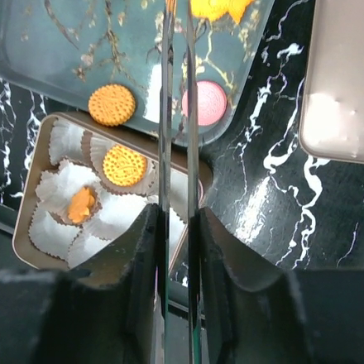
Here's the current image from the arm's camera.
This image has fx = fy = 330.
Input: Estimate the camera's range to the round orange cookie @ column 123, row 166. Answer in centimetres.
Output: About 36.0 centimetres.
Input: Looking at the image, how far left or right of the fingertips is the round orange cookie @ column 123, row 166 in centimetres?
Output: 6.3 centimetres left.
